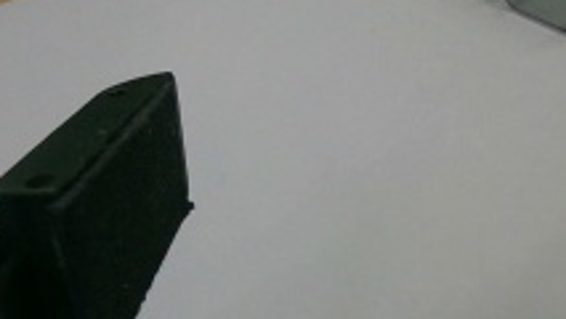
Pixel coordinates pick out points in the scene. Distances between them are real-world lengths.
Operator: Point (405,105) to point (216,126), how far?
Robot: 3.6 inches
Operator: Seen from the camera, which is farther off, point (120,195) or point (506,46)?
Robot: point (506,46)
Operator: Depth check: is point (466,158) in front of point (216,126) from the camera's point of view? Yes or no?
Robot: yes
